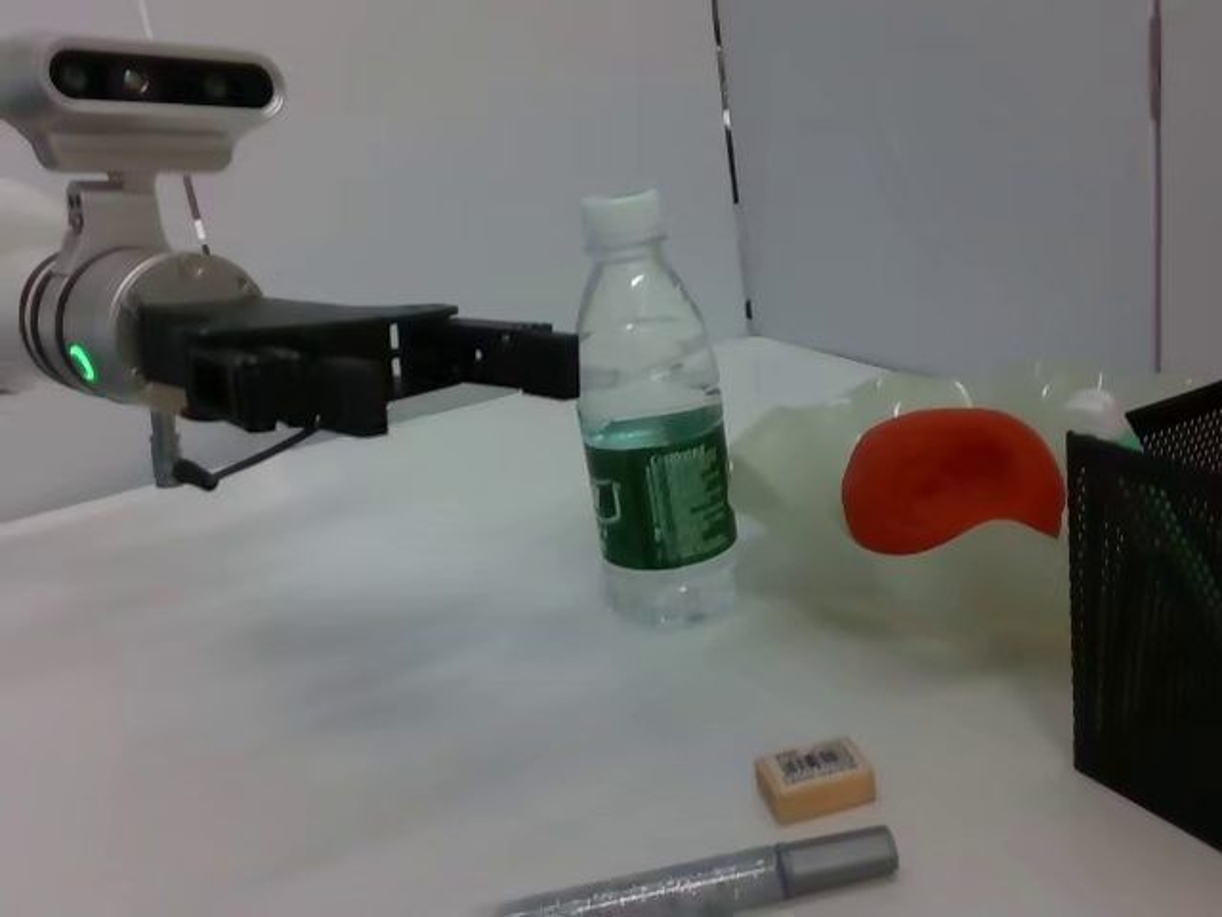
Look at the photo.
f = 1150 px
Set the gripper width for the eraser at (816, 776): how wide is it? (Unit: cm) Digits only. 2.2
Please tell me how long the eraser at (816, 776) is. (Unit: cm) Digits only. 3.5
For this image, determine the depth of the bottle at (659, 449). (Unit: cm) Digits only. 45.8
